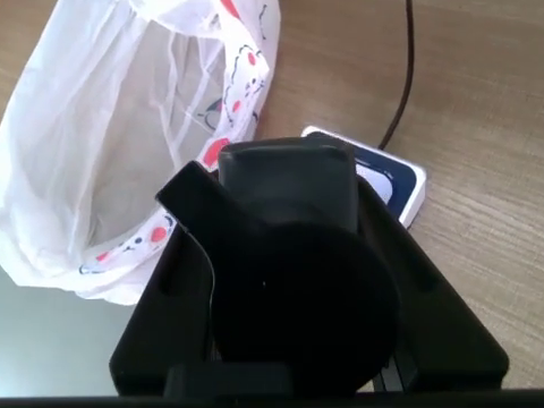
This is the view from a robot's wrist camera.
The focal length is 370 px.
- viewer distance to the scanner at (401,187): 24.8 cm
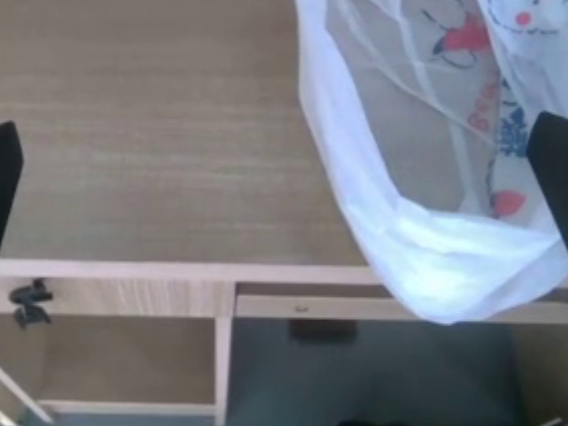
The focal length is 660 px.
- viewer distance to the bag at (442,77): 55.2 cm
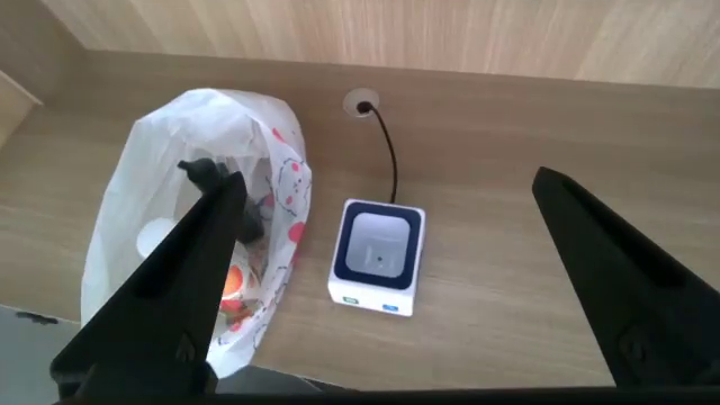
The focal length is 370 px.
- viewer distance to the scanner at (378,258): 40.0 cm
